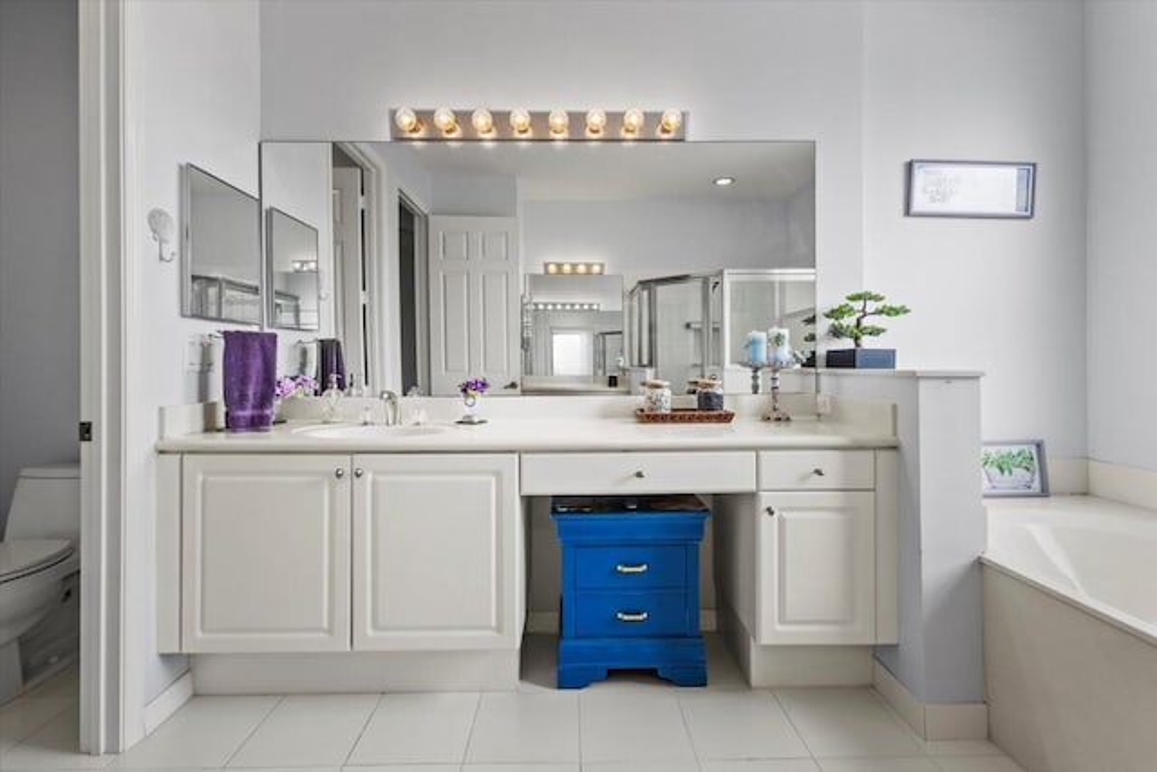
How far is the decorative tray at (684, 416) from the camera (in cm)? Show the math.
Opposite edges: (635, 415), (735, 415)
Real size ≈ 36.7 cm
Size in the image = 735 - 635 = 100 px
Focal length ≈ 650 px
Depth = focal length × real size / size in the image = 650 × 36.7 / 100 = 238.6 cm
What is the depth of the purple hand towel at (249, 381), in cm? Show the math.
Opposite edges: (249, 330), (249, 431)
Real size ≈ 32.2 cm
Size in the image = 431 - 330 = 101 px
Depth = focal length × real size / size in the image = 650 × 32.2 / 101 = 207.2 cm
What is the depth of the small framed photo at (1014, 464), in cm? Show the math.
Opposite edges: (981, 468), (1046, 468)
Real size ≈ 25.7 cm
Size in the image = 1046 - 981 = 65 px
Depth = focal length × real size / size in the image = 650 × 25.7 / 65 = 257.0 cm
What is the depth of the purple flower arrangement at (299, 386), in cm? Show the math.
Opposite edges: (276, 387), (318, 386)
Real size ≈ 15.6 cm
Size in the image = √((318 - 276)² + (387 - 386)²) = 42 px
Depth = focal length × real size / size in the image = 650 × 15.6 / 42 = 241.4 cm
